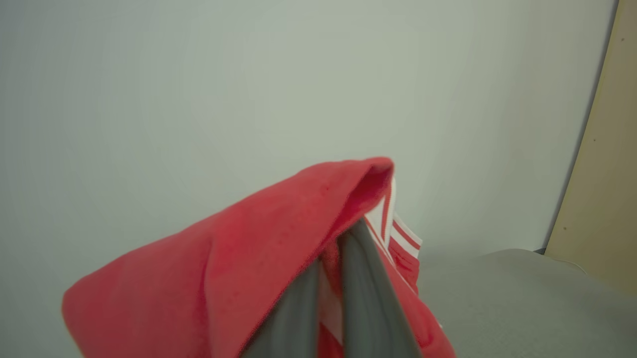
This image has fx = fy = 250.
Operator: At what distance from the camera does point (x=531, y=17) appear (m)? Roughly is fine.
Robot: 0.73 m
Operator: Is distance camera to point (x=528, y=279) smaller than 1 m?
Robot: yes
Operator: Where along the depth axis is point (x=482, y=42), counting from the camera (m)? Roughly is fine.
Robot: 0.71 m
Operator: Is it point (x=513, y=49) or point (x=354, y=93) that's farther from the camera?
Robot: point (x=513, y=49)
